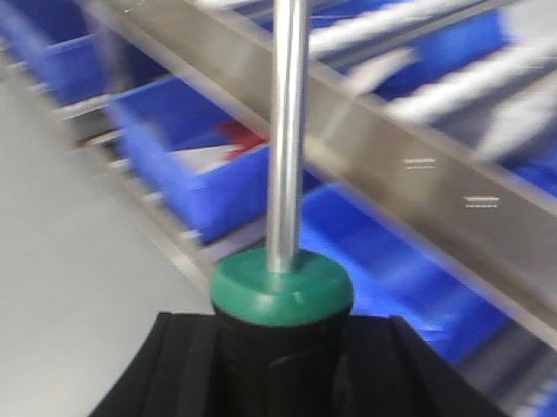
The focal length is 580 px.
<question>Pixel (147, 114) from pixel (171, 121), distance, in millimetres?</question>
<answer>about 49 millimetres</answer>
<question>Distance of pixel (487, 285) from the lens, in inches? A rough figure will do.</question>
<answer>about 17 inches</answer>
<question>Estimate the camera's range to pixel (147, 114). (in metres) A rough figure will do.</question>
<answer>about 1.13 metres</answer>
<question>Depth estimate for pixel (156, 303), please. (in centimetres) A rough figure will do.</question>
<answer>about 145 centimetres</answer>
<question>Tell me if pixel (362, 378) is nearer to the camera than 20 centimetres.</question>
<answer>yes</answer>
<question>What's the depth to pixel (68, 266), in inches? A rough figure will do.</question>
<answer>about 59 inches</answer>
